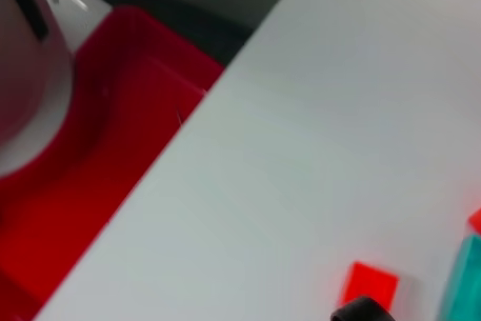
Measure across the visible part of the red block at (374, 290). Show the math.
Physical size ≈ 1.7 cm
Endpoints: (344, 282), (393, 296)
Apparent size = sqrt((393 - 344)^2 + (296 - 282)^2) = 51 px
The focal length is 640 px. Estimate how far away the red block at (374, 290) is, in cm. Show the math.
Distance from the camera = focal length * physical size / apparent size = 640 * 1.7 / 51 = 21.3 cm
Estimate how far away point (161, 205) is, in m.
0.239
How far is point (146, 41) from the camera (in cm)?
77.5
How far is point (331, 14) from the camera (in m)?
0.258
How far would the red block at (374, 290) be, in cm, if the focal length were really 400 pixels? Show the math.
Distance from the camera = focal length * physical size / apparent size = 400 * 1.7 / 51 = 13.3 cm
